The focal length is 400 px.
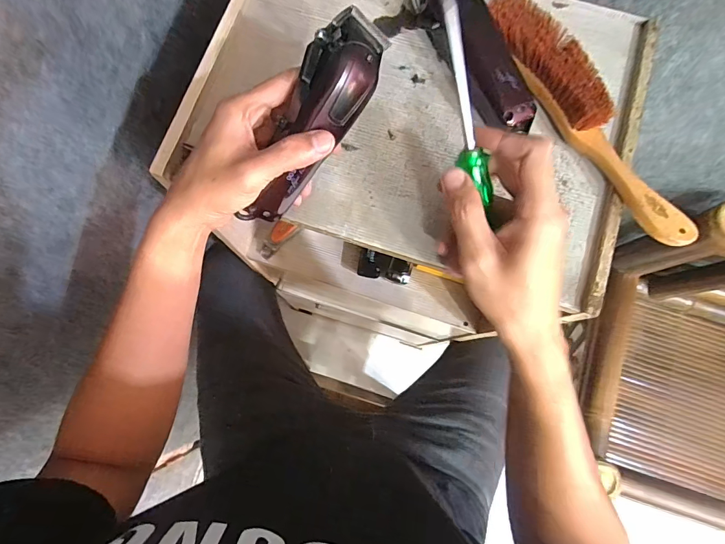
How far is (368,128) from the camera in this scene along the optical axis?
373 mm

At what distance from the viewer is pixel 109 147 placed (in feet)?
1.407

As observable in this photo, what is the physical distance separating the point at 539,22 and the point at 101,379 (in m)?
0.486

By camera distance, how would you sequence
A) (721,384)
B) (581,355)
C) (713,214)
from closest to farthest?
(713,214)
(581,355)
(721,384)

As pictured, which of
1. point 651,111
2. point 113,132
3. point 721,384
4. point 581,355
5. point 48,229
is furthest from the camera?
point 721,384

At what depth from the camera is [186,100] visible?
0.362m

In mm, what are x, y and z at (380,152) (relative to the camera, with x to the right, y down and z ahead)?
(17, -110, 369)

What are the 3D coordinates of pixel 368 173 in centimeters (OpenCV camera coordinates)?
(0.5, -8.9, 36.3)

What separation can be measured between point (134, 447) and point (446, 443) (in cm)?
41.9

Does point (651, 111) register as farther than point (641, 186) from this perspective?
Yes

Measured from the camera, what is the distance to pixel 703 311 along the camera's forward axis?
99.0 centimetres

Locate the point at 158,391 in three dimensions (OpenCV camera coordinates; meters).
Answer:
(-0.189, 0.111, 0.366)

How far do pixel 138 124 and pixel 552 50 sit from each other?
1.435 ft

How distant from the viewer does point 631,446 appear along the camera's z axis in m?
1.100

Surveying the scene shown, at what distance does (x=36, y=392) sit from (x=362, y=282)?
1.386 ft

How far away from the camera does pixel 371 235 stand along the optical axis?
35.5 centimetres

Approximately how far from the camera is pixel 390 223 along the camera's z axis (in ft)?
1.171

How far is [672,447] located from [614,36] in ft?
3.524

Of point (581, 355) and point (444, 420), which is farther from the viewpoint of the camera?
point (581, 355)

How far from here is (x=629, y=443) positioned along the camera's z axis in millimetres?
1107

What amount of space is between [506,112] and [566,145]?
69 mm

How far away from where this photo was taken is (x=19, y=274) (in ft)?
1.213

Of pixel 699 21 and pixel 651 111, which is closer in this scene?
pixel 699 21
